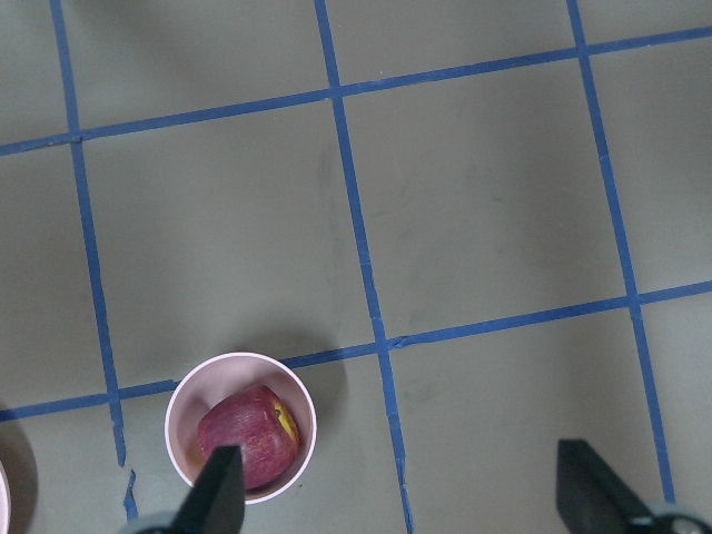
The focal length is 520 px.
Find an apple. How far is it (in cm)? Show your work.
Position in the image: (253, 419)
Edge pixels: (218, 404), (285, 470)
Span in the image = √((285 - 218)² + (470 - 404)²) = 94 px
Physical span ≈ 7.6 cm
Distance = focal length × physical span / span in the image = 520 × 7.6 / 94 = 42.0 cm
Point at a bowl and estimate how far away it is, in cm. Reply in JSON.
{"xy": [224, 375], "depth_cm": 44.6}
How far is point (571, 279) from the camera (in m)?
0.472
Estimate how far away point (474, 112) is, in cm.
47.7
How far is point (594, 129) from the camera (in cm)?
47.9
